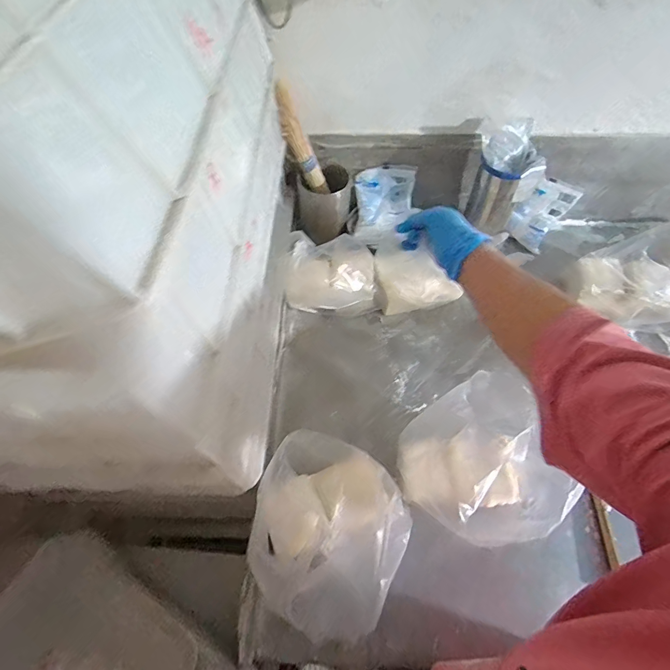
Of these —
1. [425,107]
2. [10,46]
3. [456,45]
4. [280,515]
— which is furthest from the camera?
[425,107]

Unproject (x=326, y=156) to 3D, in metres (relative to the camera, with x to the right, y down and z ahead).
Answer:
(-0.016, -0.352, 0.776)

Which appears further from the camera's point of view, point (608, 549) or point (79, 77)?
point (608, 549)

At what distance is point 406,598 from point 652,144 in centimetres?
89.8

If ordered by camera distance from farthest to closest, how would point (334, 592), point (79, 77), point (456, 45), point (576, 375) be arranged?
point (456, 45) → point (334, 592) → point (576, 375) → point (79, 77)

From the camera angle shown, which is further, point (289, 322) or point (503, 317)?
point (289, 322)

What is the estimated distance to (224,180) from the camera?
0.383 metres

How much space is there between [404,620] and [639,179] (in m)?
0.935

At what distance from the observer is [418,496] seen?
0.519m

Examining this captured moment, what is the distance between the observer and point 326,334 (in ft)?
2.403

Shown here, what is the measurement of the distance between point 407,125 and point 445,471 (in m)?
0.618

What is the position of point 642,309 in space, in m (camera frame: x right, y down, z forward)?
(0.553, -0.045, 0.708)

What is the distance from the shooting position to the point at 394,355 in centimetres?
72.8

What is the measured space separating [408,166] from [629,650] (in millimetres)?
783

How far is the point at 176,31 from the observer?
0.266m

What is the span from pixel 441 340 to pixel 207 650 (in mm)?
571

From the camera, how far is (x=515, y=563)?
51.8 centimetres

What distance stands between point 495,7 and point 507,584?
808 mm

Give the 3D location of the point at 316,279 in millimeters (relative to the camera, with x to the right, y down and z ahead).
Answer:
(-33, -96, 685)

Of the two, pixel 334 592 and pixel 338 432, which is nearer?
pixel 334 592

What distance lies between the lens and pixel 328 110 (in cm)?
69.1

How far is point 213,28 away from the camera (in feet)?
1.052

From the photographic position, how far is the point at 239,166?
0.427 metres
